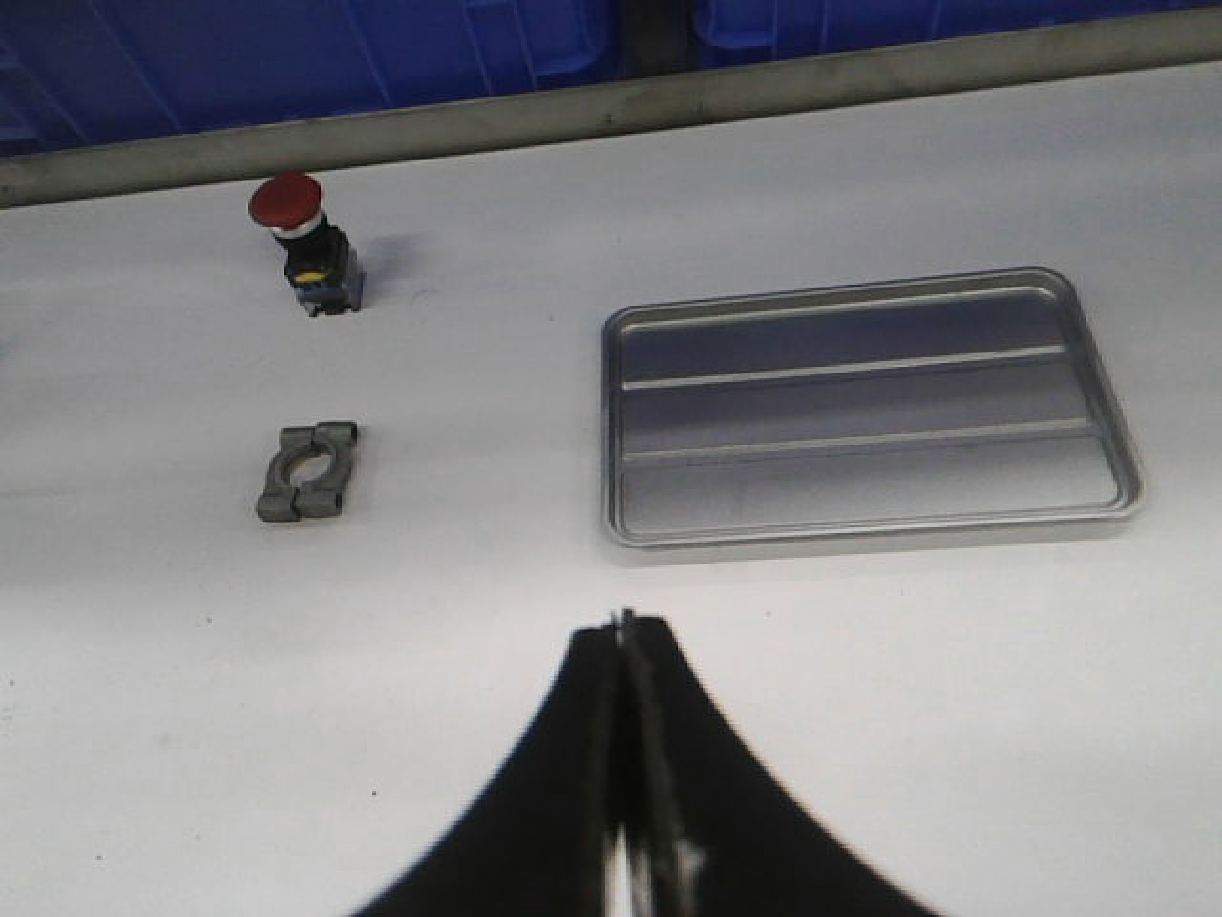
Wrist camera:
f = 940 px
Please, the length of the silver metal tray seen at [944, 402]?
roughly 9.1 inches
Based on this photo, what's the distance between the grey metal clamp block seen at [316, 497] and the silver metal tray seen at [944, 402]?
roughly 11.9 inches
